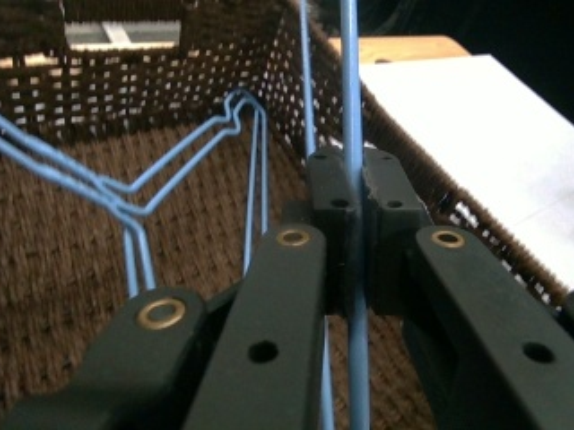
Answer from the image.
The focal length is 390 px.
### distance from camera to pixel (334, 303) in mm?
approximately 94 mm

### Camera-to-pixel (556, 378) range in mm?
approximately 45 mm

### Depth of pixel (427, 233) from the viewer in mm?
approximately 80 mm

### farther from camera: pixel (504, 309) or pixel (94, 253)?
pixel (94, 253)

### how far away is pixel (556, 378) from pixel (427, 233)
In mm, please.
approximately 39 mm

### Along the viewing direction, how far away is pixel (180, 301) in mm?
approximately 68 mm

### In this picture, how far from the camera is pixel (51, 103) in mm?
approximately 301 mm

